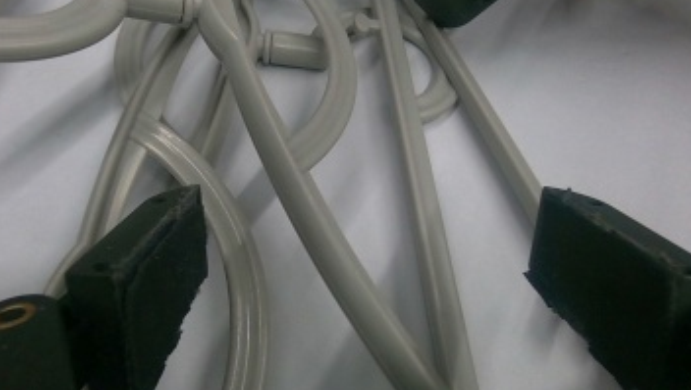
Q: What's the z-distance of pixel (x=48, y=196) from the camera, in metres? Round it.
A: ~0.13 m.
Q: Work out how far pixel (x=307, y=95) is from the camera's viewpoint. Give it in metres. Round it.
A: ~0.17 m.
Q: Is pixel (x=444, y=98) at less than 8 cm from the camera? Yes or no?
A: No.
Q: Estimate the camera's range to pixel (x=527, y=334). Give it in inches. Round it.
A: ~5 in.
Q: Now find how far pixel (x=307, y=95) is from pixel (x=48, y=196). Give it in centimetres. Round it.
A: ~10 cm.
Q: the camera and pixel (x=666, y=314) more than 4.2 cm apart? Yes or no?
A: Yes.
